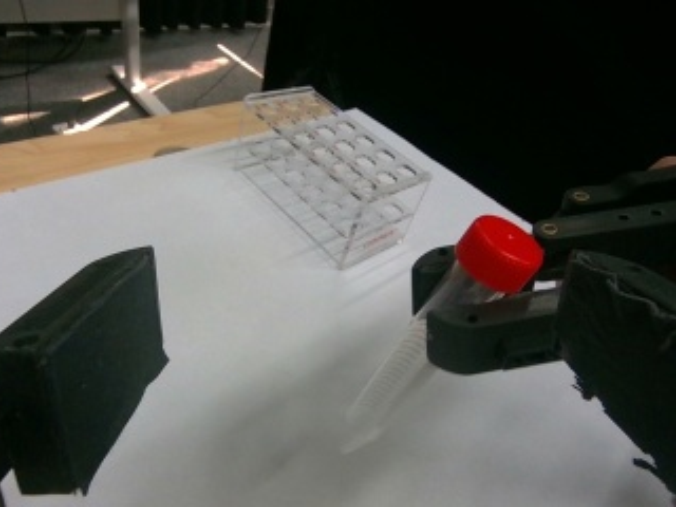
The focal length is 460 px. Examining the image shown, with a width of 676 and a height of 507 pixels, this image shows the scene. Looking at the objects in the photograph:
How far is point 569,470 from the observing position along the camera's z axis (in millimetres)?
293

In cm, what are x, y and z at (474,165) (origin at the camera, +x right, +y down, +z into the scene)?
(33.2, -21.5, 114.3)

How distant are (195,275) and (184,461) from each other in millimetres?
132

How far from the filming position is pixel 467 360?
0.133 m

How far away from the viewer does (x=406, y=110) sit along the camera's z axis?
130.3 cm

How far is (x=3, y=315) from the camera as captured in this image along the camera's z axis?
264 millimetres

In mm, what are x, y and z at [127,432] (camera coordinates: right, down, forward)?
(-112, 95, 237)

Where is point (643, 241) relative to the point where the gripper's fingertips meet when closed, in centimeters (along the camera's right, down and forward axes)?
(9.6, -1.2, 4.1)

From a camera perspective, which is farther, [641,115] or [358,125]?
[641,115]

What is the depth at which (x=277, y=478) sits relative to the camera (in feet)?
0.791

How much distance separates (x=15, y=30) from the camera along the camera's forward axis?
1745mm

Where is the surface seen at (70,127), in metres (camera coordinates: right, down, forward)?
(-0.861, -0.405, 1.430)

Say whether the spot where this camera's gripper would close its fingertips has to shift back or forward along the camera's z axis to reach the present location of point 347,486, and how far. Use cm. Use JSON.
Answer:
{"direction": "forward", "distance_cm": 13.5}

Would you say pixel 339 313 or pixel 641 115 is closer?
pixel 339 313

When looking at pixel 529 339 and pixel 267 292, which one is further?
pixel 267 292

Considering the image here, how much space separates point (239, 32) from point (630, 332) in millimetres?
2623

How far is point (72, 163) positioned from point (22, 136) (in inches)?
47.49

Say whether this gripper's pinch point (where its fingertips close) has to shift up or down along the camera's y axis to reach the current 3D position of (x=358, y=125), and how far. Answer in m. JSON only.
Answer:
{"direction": "up", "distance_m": 0.121}

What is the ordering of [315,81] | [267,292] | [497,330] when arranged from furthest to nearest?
[315,81] → [267,292] → [497,330]

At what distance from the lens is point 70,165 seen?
1.338 feet

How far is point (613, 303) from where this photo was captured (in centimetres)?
7.5

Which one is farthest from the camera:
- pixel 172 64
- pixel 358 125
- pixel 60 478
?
pixel 172 64

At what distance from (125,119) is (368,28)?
863mm

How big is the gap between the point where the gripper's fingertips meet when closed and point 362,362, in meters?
0.208

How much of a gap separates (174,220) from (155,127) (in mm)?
180

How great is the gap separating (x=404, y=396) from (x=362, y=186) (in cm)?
20.9

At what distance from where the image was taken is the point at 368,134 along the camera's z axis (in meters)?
0.392
